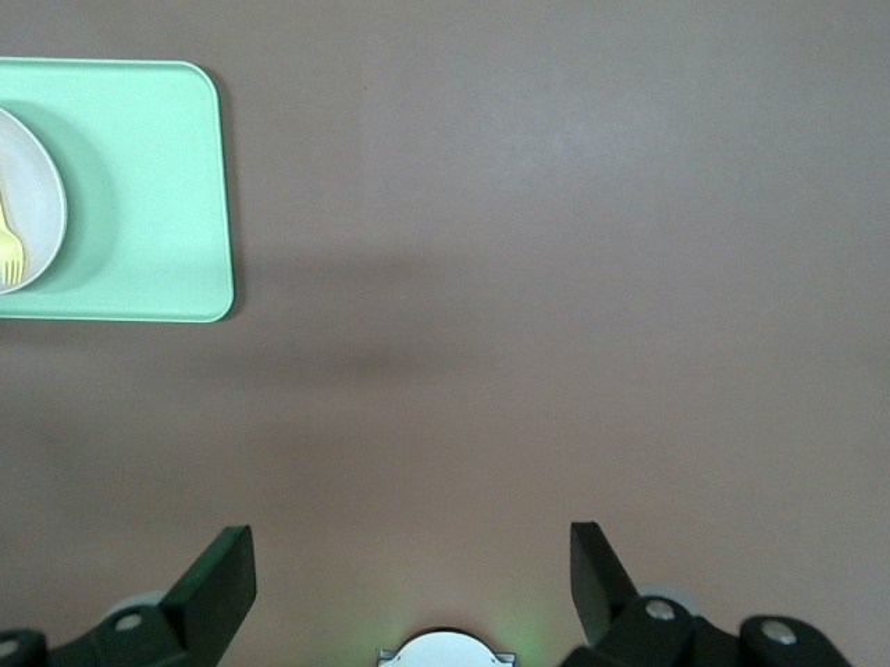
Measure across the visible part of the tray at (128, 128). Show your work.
Physical span ≈ 26.8 cm
Edge pixels: (116, 61), (116, 318)
Apparent span = 318 − 61 = 257 px
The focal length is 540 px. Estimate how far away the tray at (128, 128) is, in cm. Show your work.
Depth = focal length × physical span / apparent span = 540 × 26.8 / 257 = 56.3 cm
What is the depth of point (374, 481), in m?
0.652
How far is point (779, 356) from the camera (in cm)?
59.7
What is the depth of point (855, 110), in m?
0.530
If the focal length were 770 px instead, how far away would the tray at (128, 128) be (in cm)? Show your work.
Depth = focal length × physical span / apparent span = 770 × 26.8 / 257 = 80.3 cm
